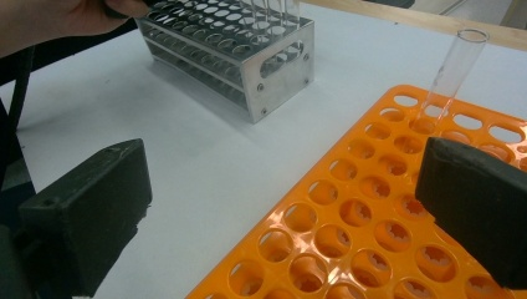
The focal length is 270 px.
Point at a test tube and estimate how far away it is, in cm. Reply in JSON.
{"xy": [471, 39], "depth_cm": 14.4}
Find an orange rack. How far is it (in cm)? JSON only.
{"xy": [348, 241], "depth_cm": 14.7}
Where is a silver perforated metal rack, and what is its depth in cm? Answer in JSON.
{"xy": [236, 42], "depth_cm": 26.6}
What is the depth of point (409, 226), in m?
0.146
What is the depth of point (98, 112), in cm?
34.9
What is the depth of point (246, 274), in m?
0.144
